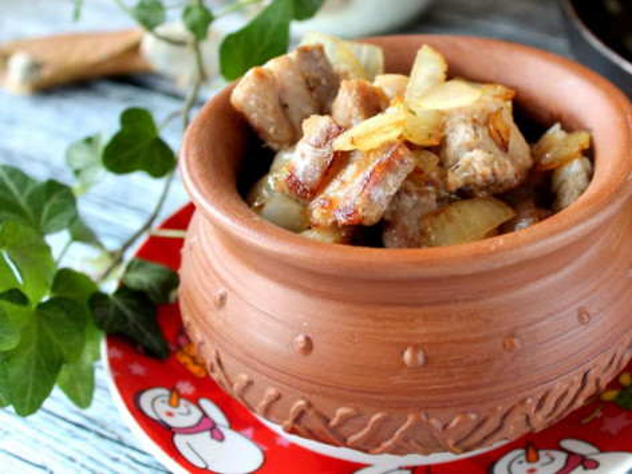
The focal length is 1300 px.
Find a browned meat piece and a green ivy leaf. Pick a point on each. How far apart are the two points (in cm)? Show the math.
Browned meat piece: pixel (363, 186), depth ≈ 38.2 cm
Green ivy leaf: pixel (90, 354), depth ≈ 44.3 cm
Offset across the image ≈ 11.2 cm
Depth offset = 44.3 - 38.2 = 6.1 cm
Straight-line distance = sqrt(offset across the image^2 + depth offset^2) = sqrt(11.2^2 + 6.1^2) = 12.8 cm
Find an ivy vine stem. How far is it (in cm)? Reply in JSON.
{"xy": [186, 119], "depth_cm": 50.8}
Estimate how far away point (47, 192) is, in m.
0.46
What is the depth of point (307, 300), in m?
0.37
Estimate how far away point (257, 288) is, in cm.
38.3
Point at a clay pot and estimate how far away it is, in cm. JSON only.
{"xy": [425, 301], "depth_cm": 36.4}
